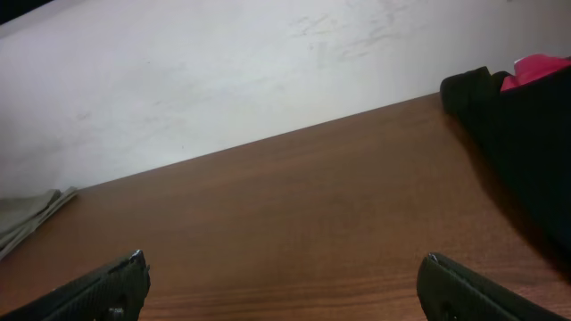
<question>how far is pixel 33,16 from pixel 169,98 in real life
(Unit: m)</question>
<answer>It comes to 0.292 m.</answer>
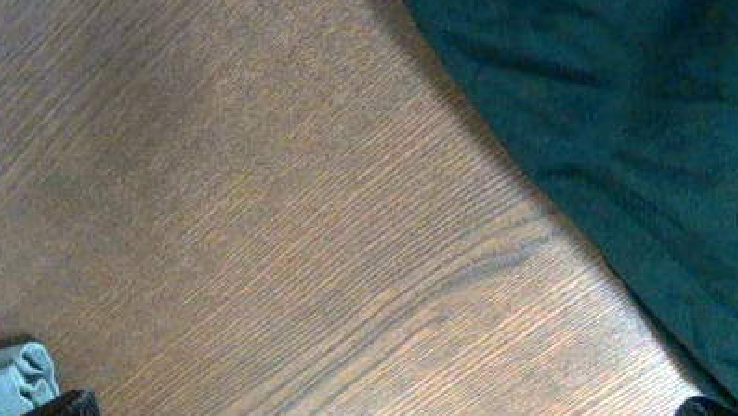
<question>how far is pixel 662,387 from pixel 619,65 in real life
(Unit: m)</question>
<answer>It comes to 0.143 m.</answer>
